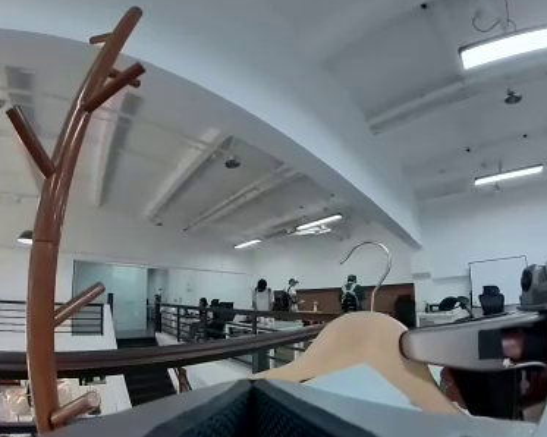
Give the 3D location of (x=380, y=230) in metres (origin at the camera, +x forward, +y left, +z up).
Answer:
(5.354, -2.663, -0.235)

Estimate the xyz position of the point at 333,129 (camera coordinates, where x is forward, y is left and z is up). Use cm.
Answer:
(209.8, -56.7, 84.6)

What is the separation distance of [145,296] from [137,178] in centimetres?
319.5

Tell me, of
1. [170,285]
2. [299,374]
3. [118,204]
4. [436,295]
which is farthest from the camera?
[170,285]

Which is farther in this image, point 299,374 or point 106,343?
point 106,343

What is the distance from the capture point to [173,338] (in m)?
4.33

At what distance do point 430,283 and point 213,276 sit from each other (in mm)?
5517

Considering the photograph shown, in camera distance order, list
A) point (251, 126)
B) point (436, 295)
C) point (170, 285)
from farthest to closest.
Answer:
point (170, 285) → point (436, 295) → point (251, 126)

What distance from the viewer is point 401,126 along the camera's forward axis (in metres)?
3.19

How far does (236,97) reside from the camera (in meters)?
1.22

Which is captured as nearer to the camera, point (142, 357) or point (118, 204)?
point (142, 357)

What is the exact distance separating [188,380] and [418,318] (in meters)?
5.06

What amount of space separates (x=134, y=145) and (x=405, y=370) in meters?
4.19

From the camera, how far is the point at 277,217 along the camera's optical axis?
5.83m

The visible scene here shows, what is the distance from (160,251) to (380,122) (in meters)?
5.55

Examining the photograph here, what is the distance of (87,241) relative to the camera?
423.3 centimetres

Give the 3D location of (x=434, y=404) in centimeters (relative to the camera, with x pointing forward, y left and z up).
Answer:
(11.8, -13.7, -13.7)

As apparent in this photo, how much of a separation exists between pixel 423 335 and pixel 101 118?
385.4cm

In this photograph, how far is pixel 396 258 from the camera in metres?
4.99

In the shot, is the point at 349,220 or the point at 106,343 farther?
the point at 349,220

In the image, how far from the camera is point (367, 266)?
203.15 inches

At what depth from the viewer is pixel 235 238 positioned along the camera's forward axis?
649.3cm

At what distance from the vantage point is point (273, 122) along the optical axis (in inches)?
55.02
